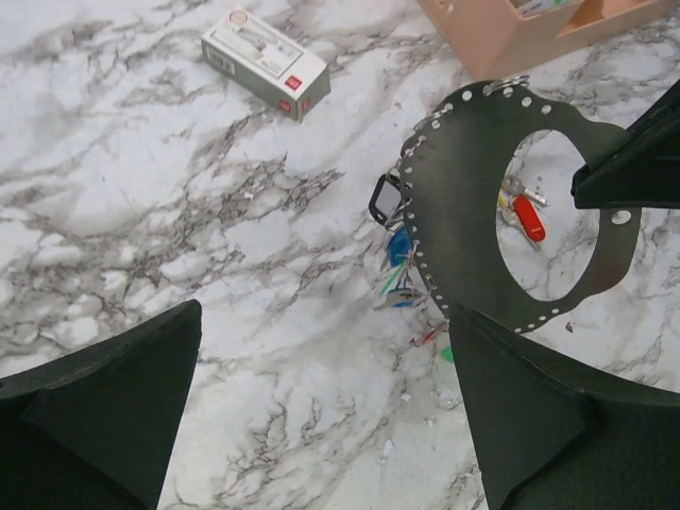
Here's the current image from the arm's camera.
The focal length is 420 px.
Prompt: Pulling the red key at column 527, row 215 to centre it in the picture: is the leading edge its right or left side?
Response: left

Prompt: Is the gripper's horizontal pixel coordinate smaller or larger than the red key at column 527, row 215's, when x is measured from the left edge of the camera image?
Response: smaller

